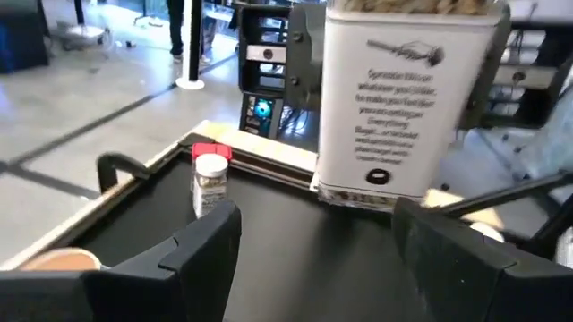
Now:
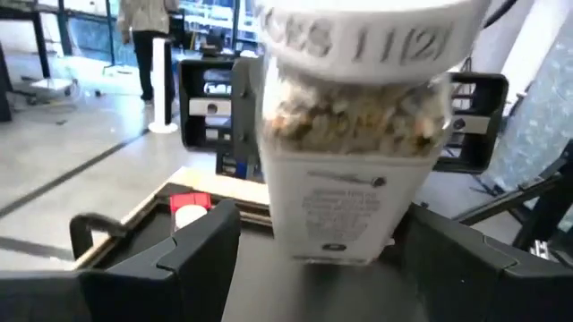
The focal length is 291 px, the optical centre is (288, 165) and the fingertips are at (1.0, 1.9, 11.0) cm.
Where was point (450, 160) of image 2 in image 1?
[500, 116]
